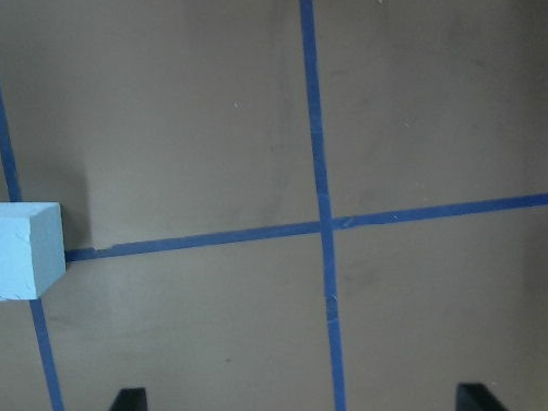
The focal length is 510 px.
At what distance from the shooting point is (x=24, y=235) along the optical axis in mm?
346

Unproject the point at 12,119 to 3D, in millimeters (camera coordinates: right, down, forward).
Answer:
(-202, -66, 388)

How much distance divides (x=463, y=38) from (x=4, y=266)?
14.75 inches

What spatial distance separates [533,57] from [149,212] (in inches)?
12.71

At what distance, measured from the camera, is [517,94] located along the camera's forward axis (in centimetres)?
40.1

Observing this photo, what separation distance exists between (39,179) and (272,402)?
27.1cm

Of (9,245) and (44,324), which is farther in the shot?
(44,324)

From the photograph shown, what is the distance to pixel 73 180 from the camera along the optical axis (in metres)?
0.399

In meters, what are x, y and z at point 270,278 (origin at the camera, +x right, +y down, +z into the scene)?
(-0.003, 0.060, 0.421)

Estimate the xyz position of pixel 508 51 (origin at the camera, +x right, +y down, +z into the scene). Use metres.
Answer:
(0.179, -0.117, 0.395)

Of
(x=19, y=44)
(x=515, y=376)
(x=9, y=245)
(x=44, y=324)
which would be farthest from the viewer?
(x=515, y=376)

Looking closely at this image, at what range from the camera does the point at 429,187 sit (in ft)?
1.354

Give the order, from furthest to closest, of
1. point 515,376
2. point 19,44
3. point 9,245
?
point 515,376
point 19,44
point 9,245

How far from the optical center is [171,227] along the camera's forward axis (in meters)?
0.409

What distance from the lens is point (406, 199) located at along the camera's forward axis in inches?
16.29

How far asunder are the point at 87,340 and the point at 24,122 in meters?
0.185

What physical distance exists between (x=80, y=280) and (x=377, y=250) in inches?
9.70

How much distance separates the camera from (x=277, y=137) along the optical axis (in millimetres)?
399

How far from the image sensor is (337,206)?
412mm

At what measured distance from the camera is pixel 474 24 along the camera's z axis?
390mm

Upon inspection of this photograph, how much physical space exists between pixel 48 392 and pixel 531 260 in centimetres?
42.6

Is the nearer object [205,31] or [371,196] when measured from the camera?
[205,31]
